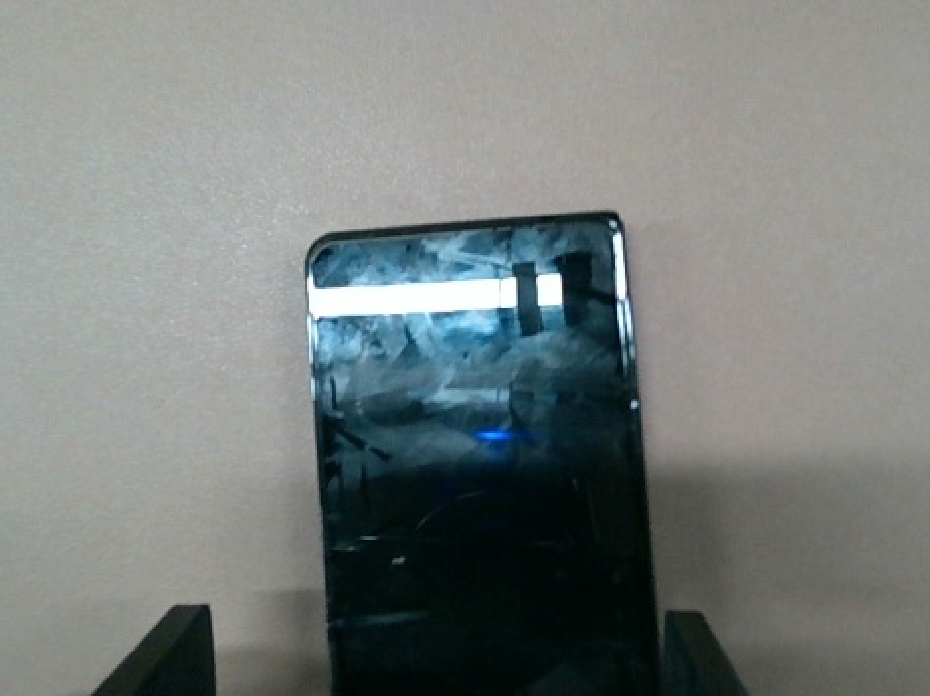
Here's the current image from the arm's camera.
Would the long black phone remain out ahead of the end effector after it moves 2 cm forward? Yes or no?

No.

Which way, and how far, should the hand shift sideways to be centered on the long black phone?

0.7 cm to the right.

